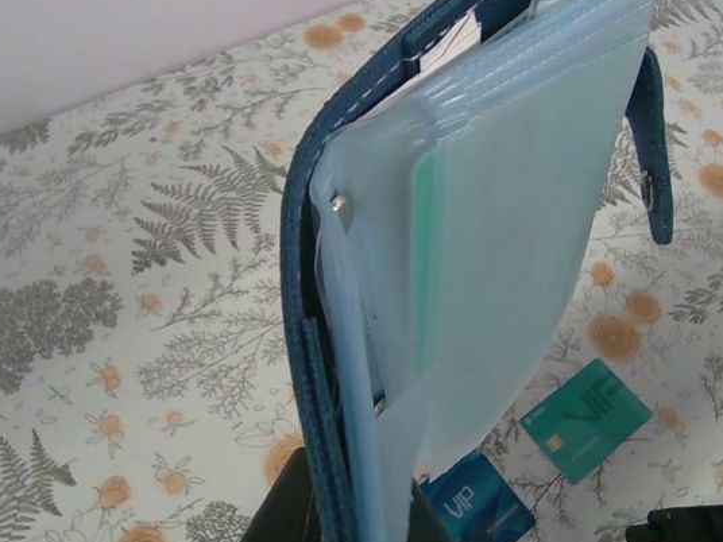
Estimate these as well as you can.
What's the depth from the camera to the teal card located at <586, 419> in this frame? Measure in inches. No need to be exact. 16 in
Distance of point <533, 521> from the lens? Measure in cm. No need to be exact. 38 cm
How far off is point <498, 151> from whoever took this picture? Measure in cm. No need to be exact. 8 cm
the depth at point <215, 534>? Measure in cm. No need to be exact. 35 cm
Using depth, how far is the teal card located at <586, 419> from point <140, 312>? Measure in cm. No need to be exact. 33 cm
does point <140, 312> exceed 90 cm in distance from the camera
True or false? false
